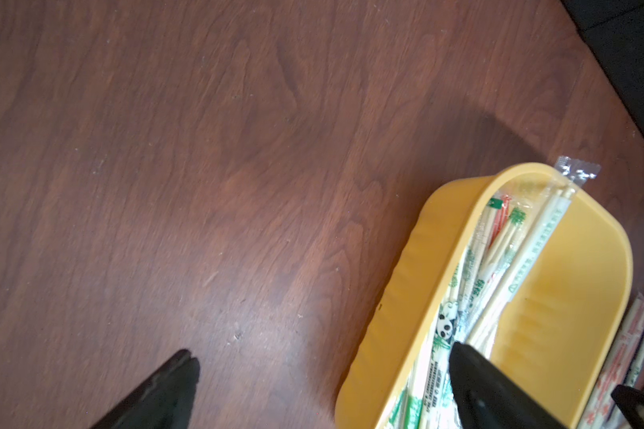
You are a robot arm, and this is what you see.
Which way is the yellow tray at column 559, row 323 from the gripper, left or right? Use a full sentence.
Relative to the end effector, the yellow tray at column 559, row 323 falls on the right.
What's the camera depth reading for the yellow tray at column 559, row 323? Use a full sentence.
From the viewpoint of this photo, the yellow tray at column 559, row 323 is 8.6 in away.
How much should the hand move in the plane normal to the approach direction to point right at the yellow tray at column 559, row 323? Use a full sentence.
To center the yellow tray at column 559, row 323 on the tool axis, the gripper moves 7.5 in right and 3.8 in down.
